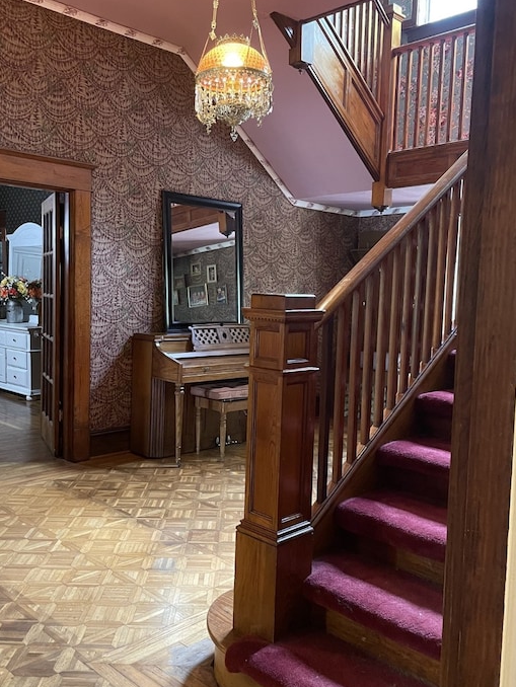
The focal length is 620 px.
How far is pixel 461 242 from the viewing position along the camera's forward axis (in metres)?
0.79

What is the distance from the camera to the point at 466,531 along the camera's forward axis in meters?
0.74

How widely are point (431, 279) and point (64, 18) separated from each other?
3405 millimetres

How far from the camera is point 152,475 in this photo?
178 inches

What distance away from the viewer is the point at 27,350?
720 cm

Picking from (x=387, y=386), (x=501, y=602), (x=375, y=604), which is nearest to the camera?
(x=501, y=602)

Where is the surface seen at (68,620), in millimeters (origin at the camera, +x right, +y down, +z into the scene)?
(-779, 1138, 2500)

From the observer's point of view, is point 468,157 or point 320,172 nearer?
point 468,157

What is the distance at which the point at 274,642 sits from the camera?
2.06m

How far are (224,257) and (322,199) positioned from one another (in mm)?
1357

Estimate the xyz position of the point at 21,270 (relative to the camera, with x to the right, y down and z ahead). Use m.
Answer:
(-3.29, -1.02, 8.49)

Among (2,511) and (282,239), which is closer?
(2,511)

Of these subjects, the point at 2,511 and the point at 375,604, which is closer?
the point at 375,604

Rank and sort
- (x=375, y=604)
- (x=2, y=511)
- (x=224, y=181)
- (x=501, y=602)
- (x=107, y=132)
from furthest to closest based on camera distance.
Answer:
(x=224, y=181) → (x=107, y=132) → (x=2, y=511) → (x=375, y=604) → (x=501, y=602)

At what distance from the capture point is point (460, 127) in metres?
4.84

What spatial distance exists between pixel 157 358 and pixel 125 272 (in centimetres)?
77

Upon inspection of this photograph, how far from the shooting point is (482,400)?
71cm

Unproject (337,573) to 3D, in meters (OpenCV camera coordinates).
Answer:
(0.28, 0.81, 2.18)

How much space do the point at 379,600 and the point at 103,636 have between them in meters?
1.12

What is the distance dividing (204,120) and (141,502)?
2438mm

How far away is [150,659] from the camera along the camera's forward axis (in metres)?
2.26

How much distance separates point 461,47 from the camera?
17.1 ft

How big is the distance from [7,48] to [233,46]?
180 centimetres
